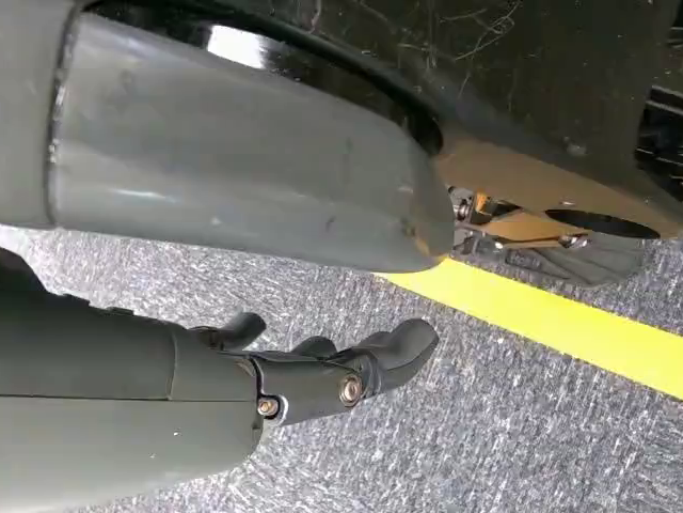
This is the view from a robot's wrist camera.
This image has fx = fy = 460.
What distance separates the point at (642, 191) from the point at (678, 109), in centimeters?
3.5 cm
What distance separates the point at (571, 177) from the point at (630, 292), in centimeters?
50.1 cm
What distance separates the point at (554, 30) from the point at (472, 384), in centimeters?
59.0 cm
